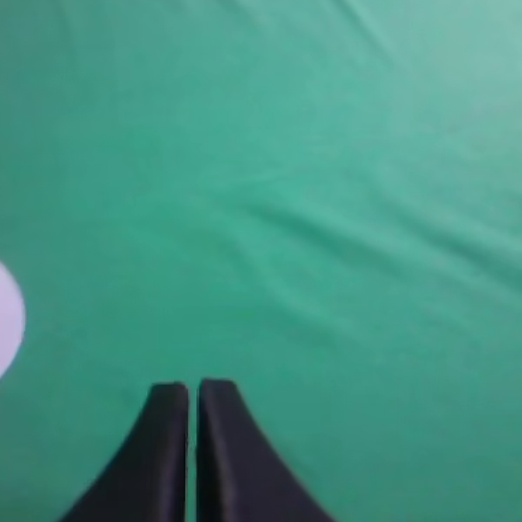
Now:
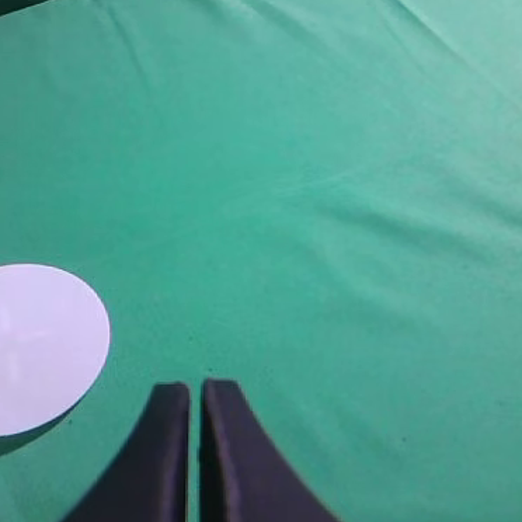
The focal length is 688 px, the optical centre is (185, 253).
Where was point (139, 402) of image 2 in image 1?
[53, 398]
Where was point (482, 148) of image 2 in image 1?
[404, 159]
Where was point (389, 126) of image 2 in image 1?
[319, 125]
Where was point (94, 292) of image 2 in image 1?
[8, 273]
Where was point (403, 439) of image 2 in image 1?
[313, 451]
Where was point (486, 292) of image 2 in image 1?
[398, 308]
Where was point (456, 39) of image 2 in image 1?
[388, 41]
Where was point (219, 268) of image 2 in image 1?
[143, 259]
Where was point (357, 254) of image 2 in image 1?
[280, 258]
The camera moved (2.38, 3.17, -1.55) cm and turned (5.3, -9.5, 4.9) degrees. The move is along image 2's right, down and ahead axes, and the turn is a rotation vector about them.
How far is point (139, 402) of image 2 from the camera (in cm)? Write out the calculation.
Same point in image 1: (53, 398)
Lens distortion: small
With the camera's turn undone = (53, 398) rotated by (-5.3, 9.5, -4.9) degrees = (182, 469)
Parallax in y = 469 − 402 = 67 px
Pixels from centre = 469 − 253 = 216 px
Depth = (focal length × move down − pixels from centre × move ahead) ÷ parallax = (688 × 3.17 − 216 × (-1.55)) ÷ 67 = (2180.96 − (-334.8)) ÷ 67 = 2515.76 ÷ 67 = 37.5 cm
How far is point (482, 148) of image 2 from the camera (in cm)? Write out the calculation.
Same point in image 1: (404, 159)
Lens distortion: small
With the camera's turn undone = (404, 159) rotated by (-5.3, 9.5, -4.9) degrees = (528, 195)
Parallax in y = 195 − 148 = 47 px
Pixels from centre = 195 − 253 = -58 px
Depth = (focal length × move down − pixels from centre × move ahead) ÷ parallax = (688 × 3.17 − (-58) × (-1.55)) ÷ 47 = (2180.96 − 89.9) ÷ 47 = 2091.06 ÷ 47 = 44.5 cm
